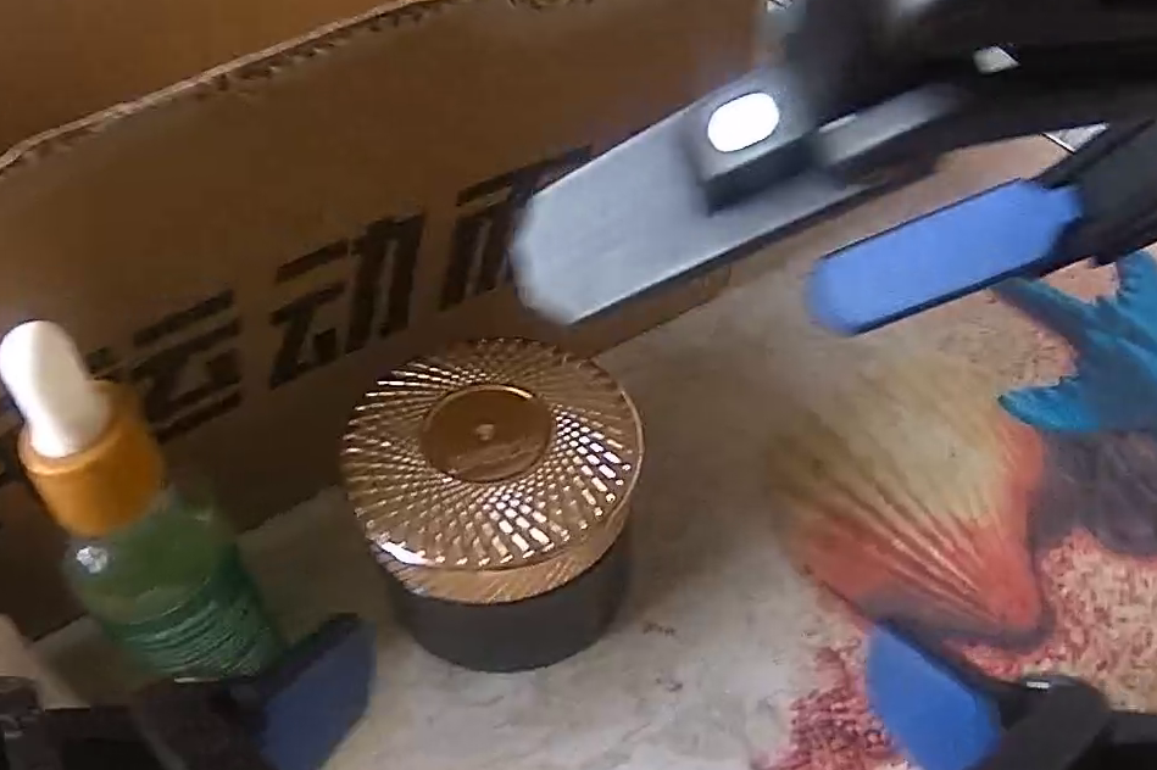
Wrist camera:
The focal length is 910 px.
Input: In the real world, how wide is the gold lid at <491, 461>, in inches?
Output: 2 inches.
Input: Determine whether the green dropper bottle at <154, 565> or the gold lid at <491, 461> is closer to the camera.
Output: The green dropper bottle.
